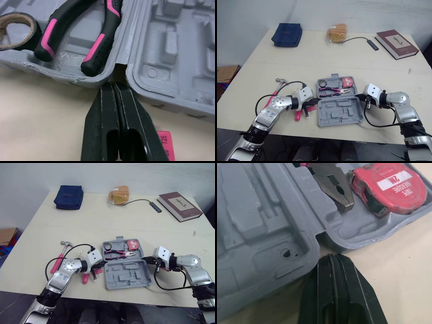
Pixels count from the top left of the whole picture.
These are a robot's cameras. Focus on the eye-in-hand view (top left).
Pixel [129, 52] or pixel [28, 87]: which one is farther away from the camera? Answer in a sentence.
I think pixel [28, 87].

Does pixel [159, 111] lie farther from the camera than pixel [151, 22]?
No

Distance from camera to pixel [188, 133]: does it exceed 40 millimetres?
Yes

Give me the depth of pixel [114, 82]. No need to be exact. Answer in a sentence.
It's 85 millimetres away.

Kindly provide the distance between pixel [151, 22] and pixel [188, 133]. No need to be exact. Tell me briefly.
Close to 101 millimetres.

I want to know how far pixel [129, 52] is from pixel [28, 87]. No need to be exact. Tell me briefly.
About 86 millimetres apart.

